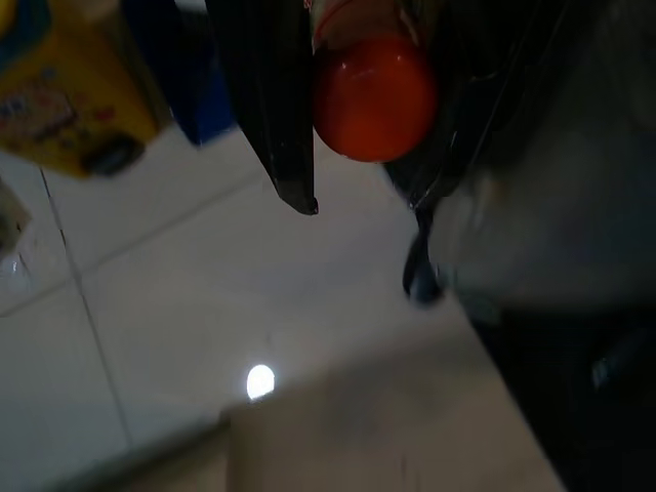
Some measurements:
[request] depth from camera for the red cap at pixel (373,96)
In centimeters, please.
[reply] Approx. 7.3 centimeters
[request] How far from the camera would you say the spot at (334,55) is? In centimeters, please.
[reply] Approx. 7.3 centimeters
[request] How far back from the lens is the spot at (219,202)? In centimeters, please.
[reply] Approx. 70.0 centimeters
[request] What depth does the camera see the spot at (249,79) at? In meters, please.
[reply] Approx. 0.065 meters
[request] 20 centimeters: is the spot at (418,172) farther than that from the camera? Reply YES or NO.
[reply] NO
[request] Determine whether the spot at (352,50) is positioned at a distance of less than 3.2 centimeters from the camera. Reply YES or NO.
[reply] NO
